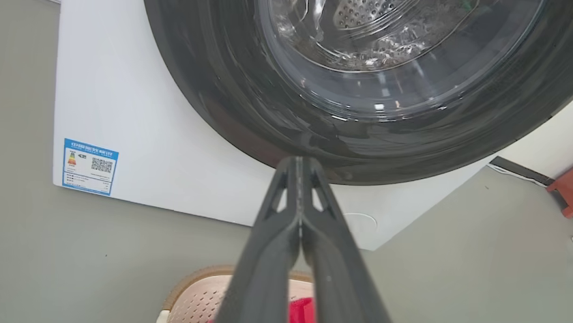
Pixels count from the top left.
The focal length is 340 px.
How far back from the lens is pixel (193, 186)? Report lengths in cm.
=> ~49.7 cm
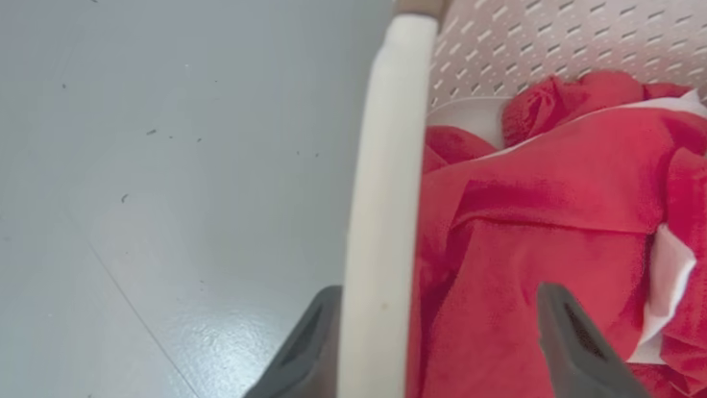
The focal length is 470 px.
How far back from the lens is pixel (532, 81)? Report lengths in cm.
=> ~17.5 cm
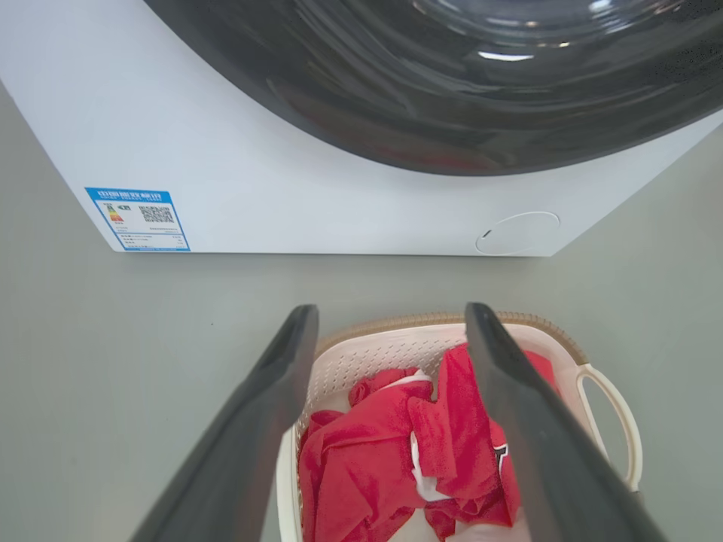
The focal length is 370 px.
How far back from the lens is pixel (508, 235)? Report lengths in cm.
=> ~48.0 cm
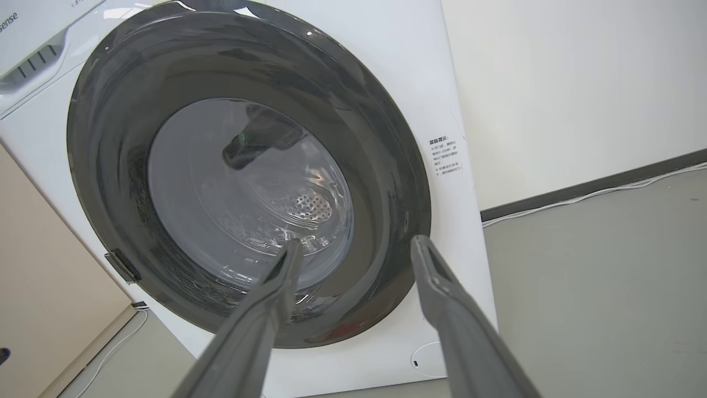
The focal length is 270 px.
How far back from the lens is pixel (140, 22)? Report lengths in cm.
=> ~23.5 cm
